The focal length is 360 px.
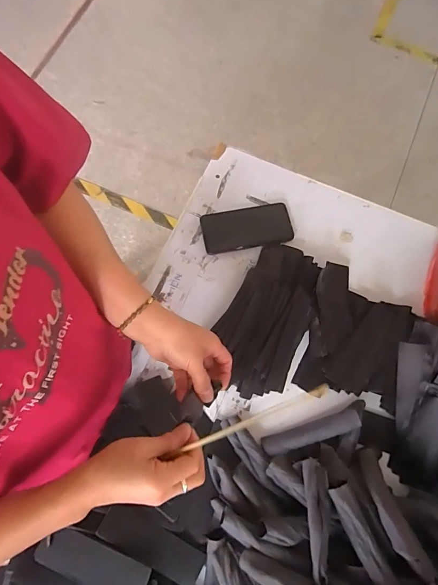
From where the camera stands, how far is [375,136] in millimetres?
1734

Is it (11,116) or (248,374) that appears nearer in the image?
(11,116)

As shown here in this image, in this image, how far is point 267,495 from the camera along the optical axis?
535 millimetres

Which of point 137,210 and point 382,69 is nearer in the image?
point 137,210

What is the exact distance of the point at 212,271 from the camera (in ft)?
2.182

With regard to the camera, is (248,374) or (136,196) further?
(136,196)

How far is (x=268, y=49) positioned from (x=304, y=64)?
20.4 cm

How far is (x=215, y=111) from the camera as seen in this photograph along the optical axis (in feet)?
5.658

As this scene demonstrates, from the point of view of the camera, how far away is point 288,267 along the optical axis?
25.30 inches

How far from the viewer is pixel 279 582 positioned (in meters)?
0.445

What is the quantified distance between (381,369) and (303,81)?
173.9cm

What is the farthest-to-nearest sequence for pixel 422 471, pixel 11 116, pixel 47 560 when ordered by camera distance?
1. pixel 422 471
2. pixel 47 560
3. pixel 11 116

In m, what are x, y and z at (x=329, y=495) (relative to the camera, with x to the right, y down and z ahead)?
(0.148, 0.271, 0.489)

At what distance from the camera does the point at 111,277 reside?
0.418m

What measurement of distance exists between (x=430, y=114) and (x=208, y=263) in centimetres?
156.3

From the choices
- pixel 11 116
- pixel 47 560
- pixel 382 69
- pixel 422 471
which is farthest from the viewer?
pixel 382 69

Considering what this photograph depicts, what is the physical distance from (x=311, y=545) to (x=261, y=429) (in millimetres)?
165

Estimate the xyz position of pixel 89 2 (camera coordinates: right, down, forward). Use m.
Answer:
(-0.684, -1.533, 1.911)

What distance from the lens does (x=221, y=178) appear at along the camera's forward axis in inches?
27.93

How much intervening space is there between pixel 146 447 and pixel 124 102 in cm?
179.8

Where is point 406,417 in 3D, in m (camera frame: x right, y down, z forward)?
(0.287, 0.192, 0.559)

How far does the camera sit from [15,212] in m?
0.280

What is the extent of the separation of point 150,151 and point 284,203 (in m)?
1.163
